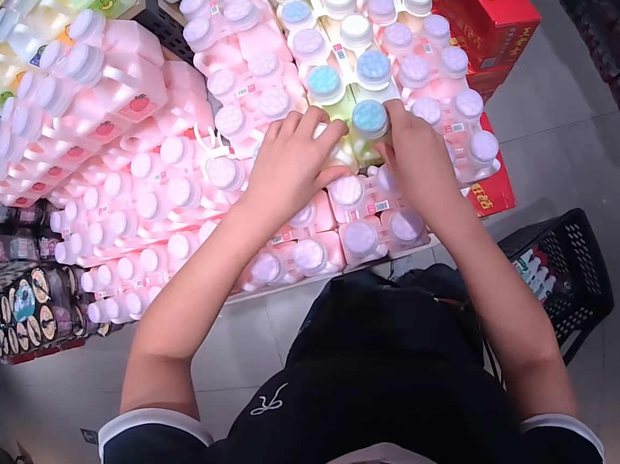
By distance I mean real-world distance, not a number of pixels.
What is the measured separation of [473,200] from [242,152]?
2.535 feet

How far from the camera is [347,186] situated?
0.389 m

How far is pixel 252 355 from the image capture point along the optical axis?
1472mm

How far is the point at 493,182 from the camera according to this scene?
92.3cm

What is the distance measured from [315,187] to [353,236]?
8.0cm

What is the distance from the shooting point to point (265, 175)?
0.330m

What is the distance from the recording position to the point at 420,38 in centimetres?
37.3

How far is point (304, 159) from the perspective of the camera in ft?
1.070

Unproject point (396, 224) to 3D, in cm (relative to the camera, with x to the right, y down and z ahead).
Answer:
(10.1, -0.9, 37.7)

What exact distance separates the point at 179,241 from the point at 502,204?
0.943 metres

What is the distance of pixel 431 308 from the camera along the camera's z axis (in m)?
0.422

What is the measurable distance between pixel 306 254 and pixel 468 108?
10.77 inches

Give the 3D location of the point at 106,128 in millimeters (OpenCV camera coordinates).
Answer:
(-244, -127, 331)

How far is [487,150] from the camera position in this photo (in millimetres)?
349

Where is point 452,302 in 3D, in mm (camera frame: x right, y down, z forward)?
(211, 103, 450)

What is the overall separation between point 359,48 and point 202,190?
10.71 inches

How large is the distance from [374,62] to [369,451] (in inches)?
14.65

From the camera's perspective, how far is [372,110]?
13.19 inches
